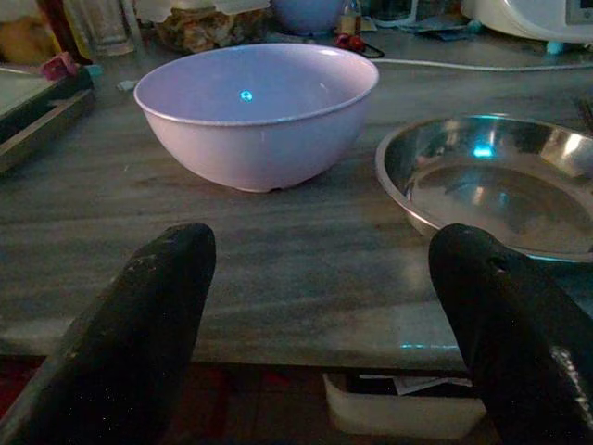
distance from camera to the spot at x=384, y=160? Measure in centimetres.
The spot at x=384, y=160 sits about 21.1cm away.
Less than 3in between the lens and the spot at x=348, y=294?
no
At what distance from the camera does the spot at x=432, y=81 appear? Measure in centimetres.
About 39.3cm from the camera.
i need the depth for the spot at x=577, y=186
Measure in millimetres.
Around 216mm.
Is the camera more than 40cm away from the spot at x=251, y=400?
yes
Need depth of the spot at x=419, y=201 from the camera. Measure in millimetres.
Approximately 216mm.
